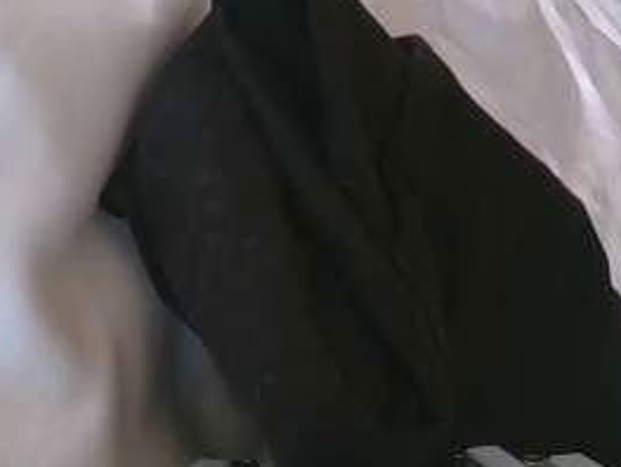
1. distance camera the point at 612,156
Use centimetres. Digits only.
72.0
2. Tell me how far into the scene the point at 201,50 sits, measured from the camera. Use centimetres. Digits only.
19.5
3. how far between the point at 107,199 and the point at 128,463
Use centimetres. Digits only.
5.2
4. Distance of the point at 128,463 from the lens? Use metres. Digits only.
0.164
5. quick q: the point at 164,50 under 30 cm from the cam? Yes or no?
yes
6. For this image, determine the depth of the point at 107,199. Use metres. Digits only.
0.185
